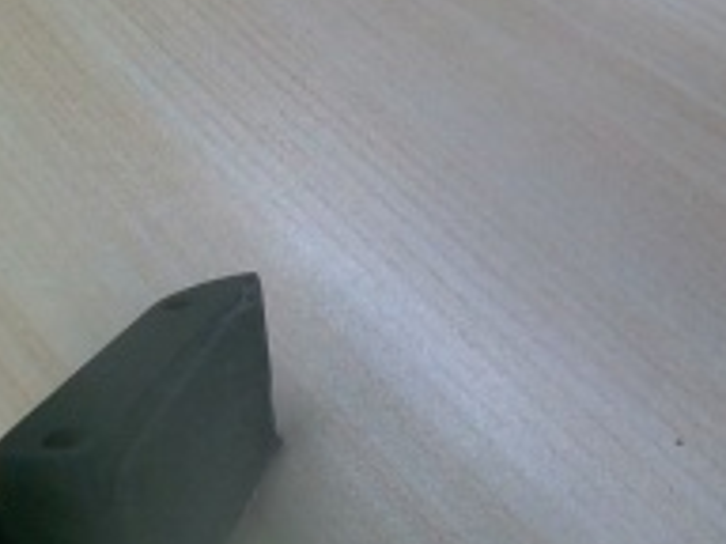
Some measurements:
* **far object point 24,519 vs point 213,228:** point 213,228
* **depth reading for point 406,372:** 4 in
* **depth reading for point 270,387:** 4 in
* **point 156,496 camera distance:** 3 in
